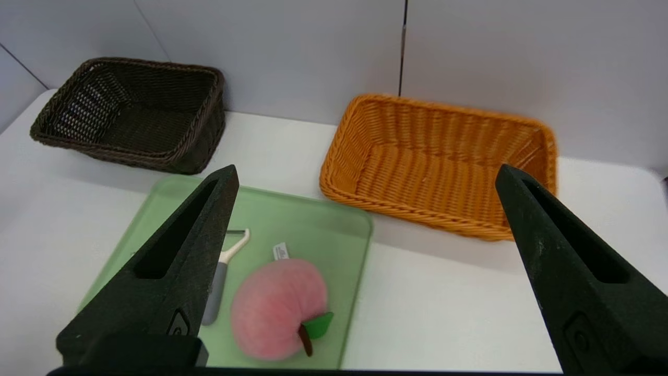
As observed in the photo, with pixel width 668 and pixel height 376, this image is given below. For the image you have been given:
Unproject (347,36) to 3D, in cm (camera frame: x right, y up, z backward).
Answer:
(1.5, 21.0, -46.0)

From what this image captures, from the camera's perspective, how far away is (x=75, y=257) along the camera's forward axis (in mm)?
528

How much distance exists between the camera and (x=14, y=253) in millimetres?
542

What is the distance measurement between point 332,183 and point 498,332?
0.279 metres

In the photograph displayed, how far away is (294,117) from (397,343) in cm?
42.3

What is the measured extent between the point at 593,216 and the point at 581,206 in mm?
21

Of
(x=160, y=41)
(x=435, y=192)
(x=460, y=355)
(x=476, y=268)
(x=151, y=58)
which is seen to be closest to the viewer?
(x=460, y=355)

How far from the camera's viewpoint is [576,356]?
74 millimetres

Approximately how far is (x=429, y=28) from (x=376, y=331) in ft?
1.269

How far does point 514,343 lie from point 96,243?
62.3 centimetres

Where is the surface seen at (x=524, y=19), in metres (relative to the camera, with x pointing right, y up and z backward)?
(0.214, 0.194, -0.382)

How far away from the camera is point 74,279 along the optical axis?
1.664 feet

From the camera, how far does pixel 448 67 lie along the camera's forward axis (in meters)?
0.462

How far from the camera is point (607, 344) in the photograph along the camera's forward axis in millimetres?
65

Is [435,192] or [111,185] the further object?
[111,185]

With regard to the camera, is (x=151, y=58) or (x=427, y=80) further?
(x=151, y=58)

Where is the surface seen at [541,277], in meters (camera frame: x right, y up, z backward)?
(0.054, -0.023, -0.089)

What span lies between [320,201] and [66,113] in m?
0.481

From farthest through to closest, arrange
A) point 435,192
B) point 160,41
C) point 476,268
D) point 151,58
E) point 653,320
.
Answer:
point 151,58 → point 160,41 → point 435,192 → point 476,268 → point 653,320

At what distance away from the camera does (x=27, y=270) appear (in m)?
0.522

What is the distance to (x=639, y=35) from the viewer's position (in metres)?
0.366

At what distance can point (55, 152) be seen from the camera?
0.657m

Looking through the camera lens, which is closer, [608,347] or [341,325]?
[608,347]
